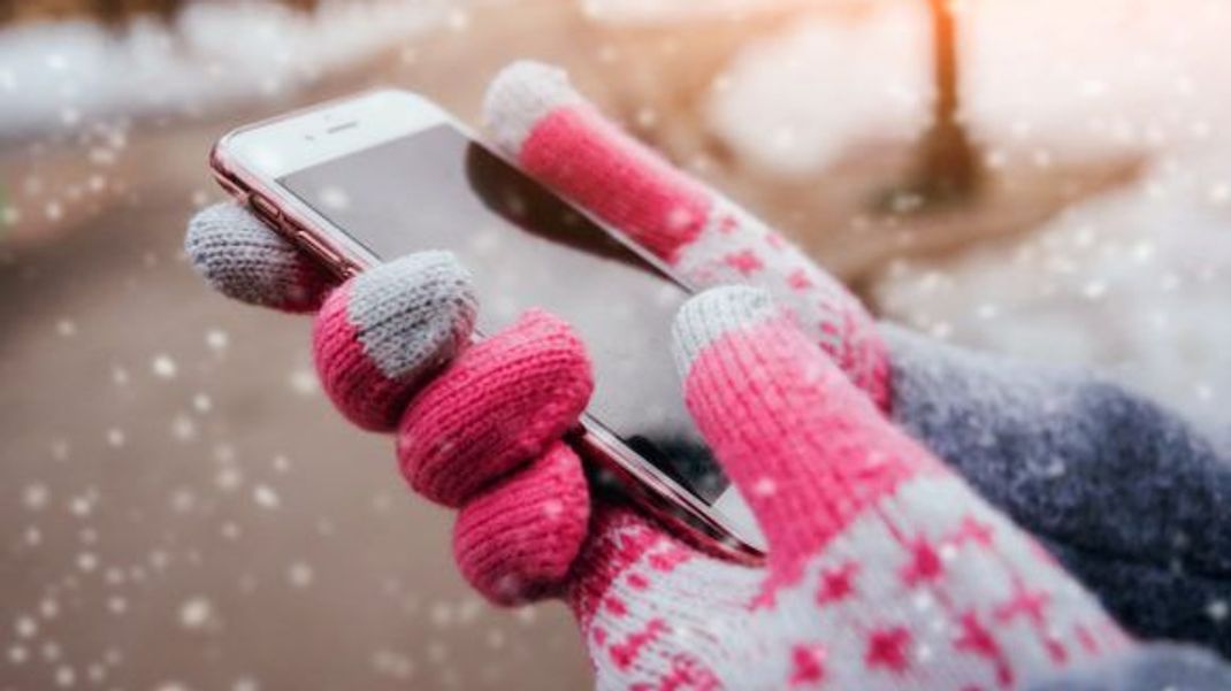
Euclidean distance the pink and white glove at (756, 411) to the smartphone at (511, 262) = 94 millimetres
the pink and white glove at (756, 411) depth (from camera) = 319 millimetres
